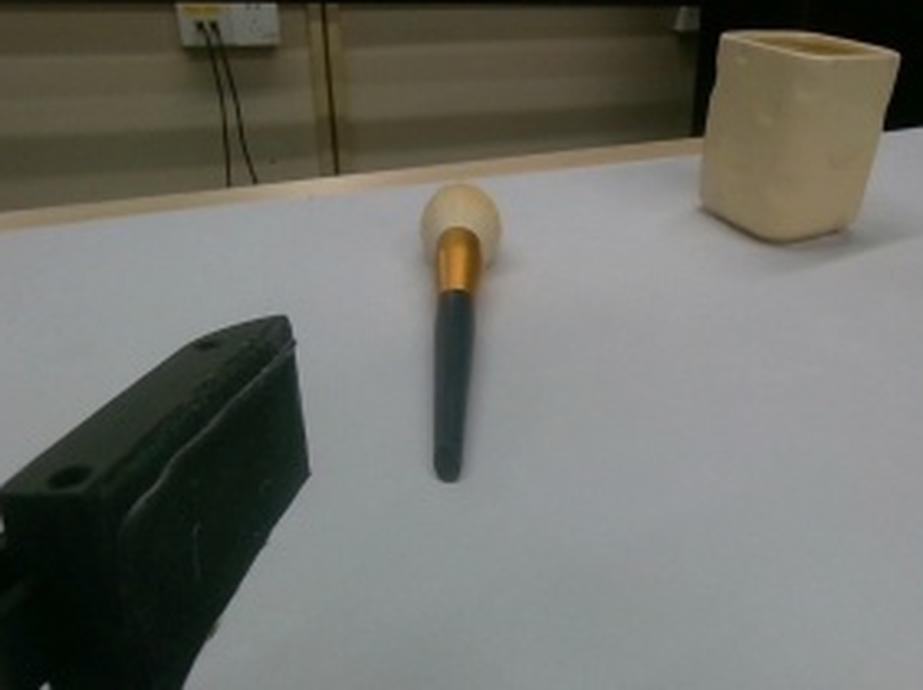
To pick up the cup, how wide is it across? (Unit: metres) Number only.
0.098
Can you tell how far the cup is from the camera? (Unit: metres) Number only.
0.376
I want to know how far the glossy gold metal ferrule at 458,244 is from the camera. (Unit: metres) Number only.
0.332
